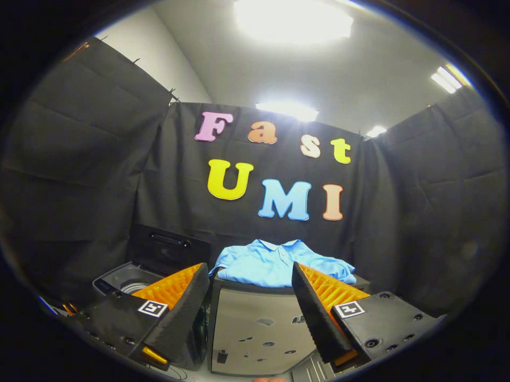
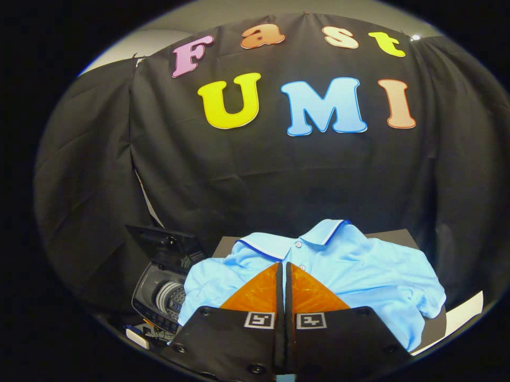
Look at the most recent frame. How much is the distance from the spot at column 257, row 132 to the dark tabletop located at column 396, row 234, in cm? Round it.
I'd say 73 centimetres.
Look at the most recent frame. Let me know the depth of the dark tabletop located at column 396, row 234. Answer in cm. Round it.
Around 24 centimetres.
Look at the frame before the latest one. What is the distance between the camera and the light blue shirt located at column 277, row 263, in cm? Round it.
Close to 44 centimetres.
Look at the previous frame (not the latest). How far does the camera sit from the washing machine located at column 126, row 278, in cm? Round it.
Maybe 47 centimetres.
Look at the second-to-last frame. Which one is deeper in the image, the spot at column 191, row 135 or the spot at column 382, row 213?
The spot at column 191, row 135 is farther.
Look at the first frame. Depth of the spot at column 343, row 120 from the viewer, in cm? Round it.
Somewhere near 267 centimetres.
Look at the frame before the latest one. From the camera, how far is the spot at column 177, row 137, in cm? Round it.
I'd say 119 centimetres.
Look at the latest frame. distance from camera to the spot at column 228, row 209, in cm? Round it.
It's about 99 centimetres away.
